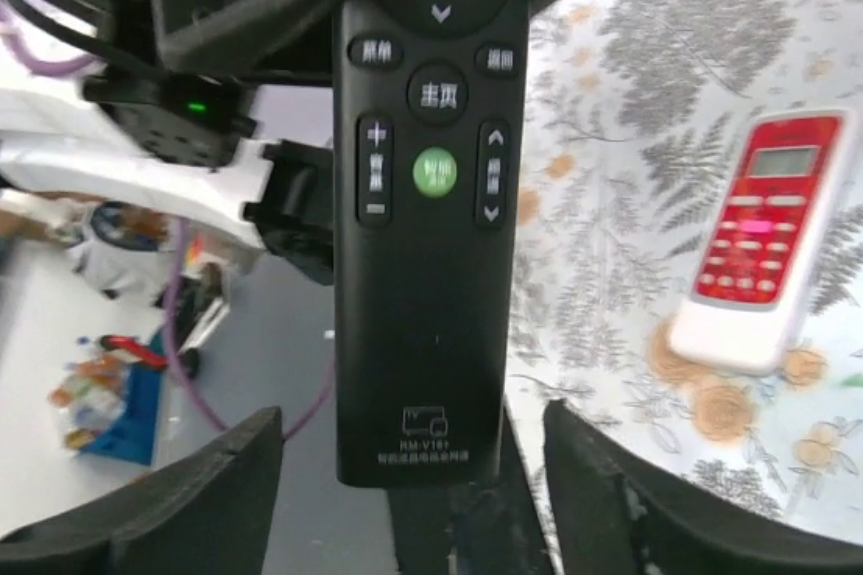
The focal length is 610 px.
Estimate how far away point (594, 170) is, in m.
0.40
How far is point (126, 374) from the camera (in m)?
2.19
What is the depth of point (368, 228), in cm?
12.4
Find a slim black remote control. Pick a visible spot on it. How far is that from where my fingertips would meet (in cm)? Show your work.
Where the fingertips would meet: pixel (413, 420), depth ≈ 14.9 cm
Slim black remote control: pixel (430, 35), depth ≈ 11.3 cm
Ahead = object depth − fingertip depth = 11.3 − 14.9 = -3.6 cm
Right of the fingertips ≈ 0.3 cm
Down from the fingertips ≈ -7.6 cm
Straight-line distance = √(ahead² + right² + down²) = √((-3.6)² + 0.3² + (-7.6)²) = 8.4 cm
